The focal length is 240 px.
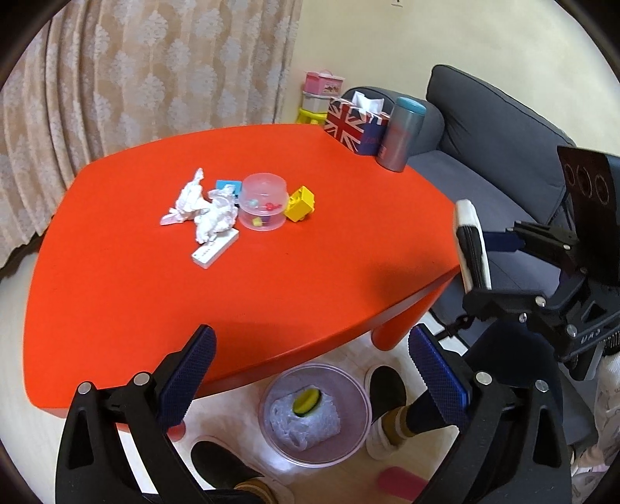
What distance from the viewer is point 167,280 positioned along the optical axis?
20.3 centimetres

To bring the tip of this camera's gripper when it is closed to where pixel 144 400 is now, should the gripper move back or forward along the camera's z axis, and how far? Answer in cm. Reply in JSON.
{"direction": "back", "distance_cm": 7.9}

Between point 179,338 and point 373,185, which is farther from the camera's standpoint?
point 373,185

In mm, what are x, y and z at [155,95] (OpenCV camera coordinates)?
(-699, -741, 685)

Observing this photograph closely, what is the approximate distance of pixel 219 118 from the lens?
1.06m

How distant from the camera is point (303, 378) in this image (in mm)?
510

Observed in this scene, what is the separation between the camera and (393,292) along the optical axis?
0.24 m

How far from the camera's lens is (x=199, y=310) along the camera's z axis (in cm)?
19.1

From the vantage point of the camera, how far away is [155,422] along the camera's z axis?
45mm

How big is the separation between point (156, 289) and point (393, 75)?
5.515ft

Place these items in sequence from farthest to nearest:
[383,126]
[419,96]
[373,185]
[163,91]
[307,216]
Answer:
[419,96], [163,91], [383,126], [373,185], [307,216]

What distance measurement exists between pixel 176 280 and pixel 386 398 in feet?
1.95

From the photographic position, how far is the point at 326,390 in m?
0.52

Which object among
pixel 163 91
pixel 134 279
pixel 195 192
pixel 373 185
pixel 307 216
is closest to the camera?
pixel 134 279

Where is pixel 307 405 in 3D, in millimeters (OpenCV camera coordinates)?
(-13, 331, 482)

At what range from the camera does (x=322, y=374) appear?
1.544 feet

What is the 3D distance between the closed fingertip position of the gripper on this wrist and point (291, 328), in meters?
0.07

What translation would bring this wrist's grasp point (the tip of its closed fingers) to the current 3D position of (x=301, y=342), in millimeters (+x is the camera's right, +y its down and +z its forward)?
(-10, 32, 60)

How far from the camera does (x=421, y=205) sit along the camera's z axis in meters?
0.39

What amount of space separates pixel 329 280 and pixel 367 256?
6.3 cm

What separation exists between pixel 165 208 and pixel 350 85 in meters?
1.65

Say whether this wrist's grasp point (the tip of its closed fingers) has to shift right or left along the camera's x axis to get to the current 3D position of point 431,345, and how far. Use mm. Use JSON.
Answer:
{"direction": "right", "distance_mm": 50}

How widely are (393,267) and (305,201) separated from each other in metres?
0.13

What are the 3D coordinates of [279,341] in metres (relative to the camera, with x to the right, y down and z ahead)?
(-0.028, 0.065, 0.188)

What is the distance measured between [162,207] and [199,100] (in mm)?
1025

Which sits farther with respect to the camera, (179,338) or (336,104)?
(336,104)

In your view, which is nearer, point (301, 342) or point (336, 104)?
point (301, 342)
